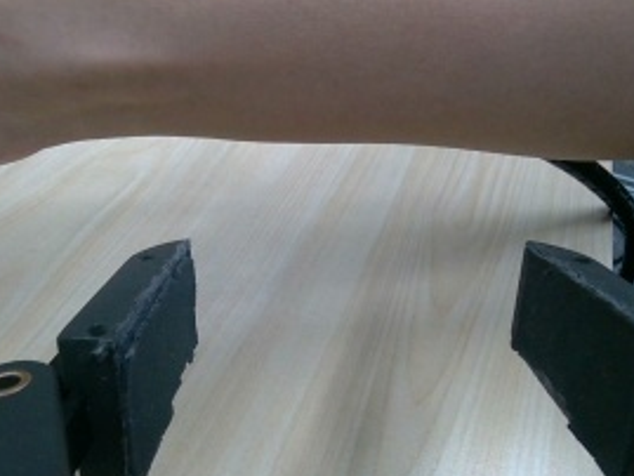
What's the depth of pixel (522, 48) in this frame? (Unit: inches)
Its depth is about 6 inches.

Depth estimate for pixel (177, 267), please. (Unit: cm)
About 9 centimeters.

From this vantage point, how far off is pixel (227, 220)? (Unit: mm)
Approximately 241 millimeters.

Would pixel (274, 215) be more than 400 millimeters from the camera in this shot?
no

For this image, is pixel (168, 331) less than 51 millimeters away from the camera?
no

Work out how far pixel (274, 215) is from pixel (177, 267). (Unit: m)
Best guess: 0.15 meters.

